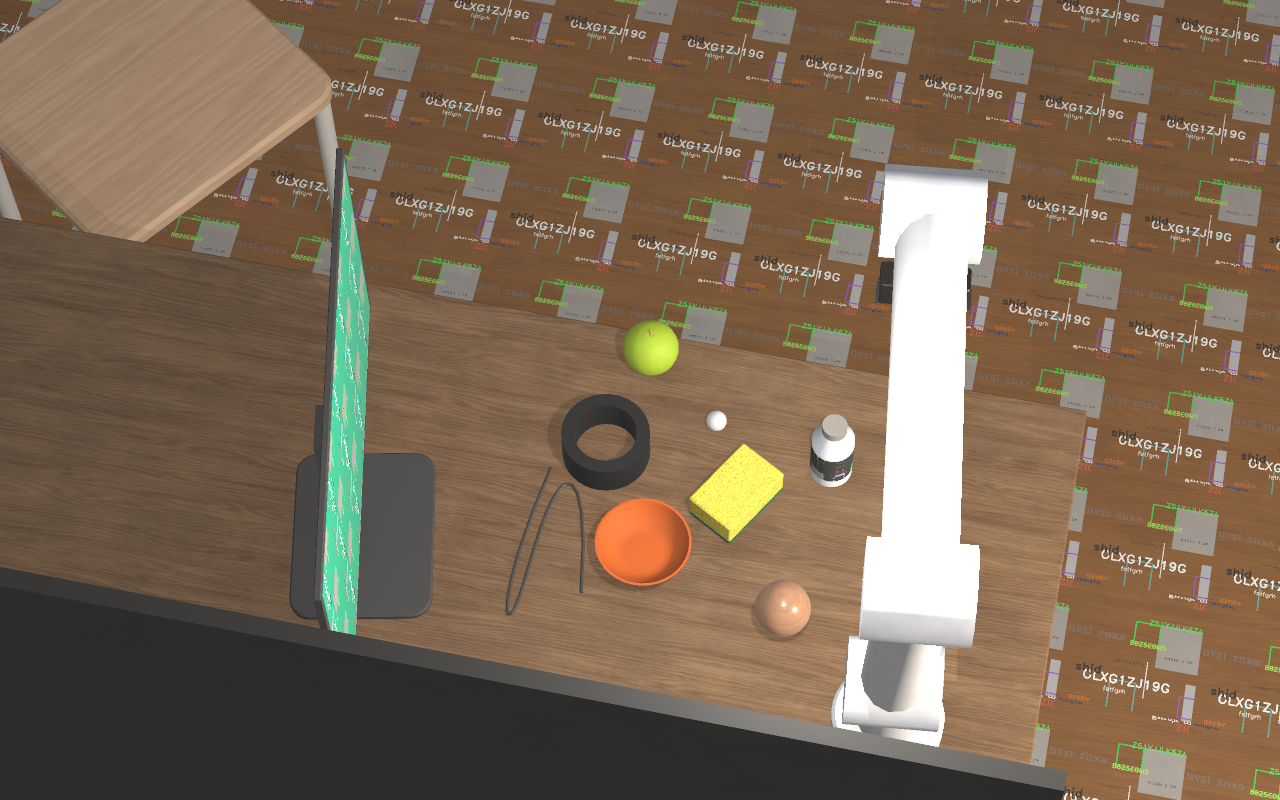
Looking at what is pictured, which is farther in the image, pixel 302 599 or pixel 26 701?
pixel 302 599

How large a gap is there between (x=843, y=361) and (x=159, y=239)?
1137mm

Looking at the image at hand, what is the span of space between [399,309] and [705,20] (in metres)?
1.494

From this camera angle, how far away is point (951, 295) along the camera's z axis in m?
3.068

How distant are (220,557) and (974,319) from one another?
1.627 meters

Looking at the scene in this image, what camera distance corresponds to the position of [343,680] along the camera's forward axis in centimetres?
296.8

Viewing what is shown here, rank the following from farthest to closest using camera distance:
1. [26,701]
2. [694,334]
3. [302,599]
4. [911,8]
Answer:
[911,8]
[694,334]
[302,599]
[26,701]

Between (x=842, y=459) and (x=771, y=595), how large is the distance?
198 mm

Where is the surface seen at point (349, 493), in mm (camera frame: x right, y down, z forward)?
(-330, 106, 3391)

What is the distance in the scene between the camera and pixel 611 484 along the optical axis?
3.615m

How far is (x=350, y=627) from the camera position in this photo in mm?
3387

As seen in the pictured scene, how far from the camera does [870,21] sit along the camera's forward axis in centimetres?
508.3

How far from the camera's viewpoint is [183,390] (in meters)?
3.701

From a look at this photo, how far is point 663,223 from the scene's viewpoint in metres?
4.889

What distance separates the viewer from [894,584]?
2844 mm

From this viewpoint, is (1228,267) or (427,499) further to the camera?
(1228,267)

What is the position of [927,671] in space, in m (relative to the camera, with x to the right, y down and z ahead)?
(0.302, 0.285, 3.129)

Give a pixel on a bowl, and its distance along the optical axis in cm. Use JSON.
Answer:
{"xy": [643, 542], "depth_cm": 358.8}

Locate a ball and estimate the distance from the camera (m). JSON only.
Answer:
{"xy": [782, 608], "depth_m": 3.479}
